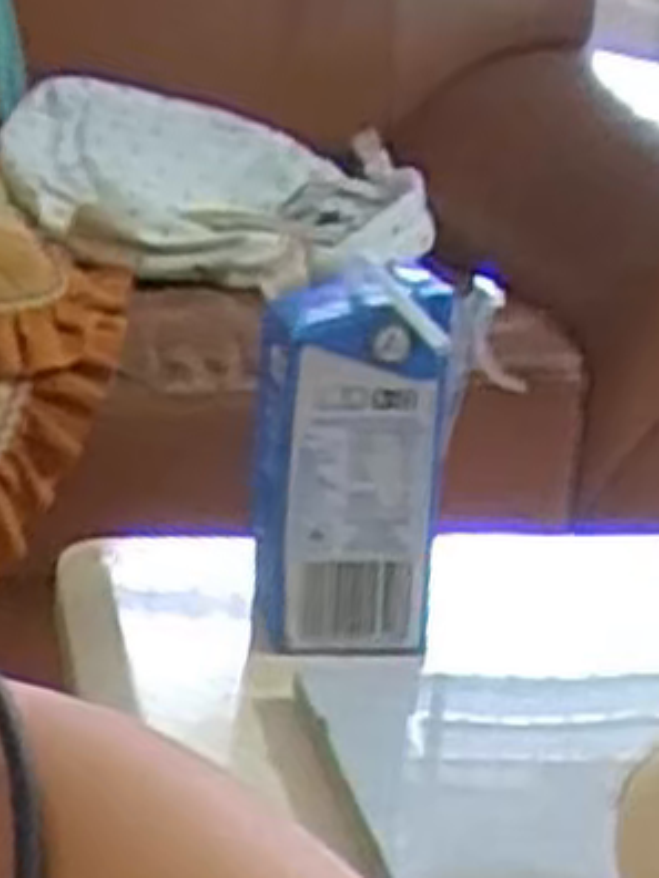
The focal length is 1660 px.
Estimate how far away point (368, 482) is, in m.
0.461
